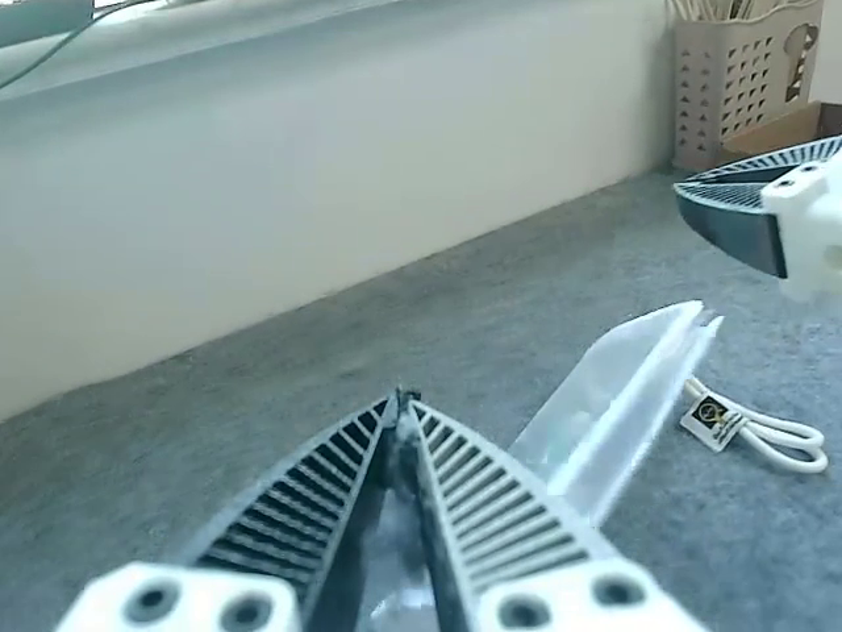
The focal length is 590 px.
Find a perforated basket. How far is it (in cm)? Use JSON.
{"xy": [743, 71], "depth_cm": 64.1}
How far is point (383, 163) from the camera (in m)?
0.57
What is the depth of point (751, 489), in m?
0.33
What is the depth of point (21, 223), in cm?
44.8
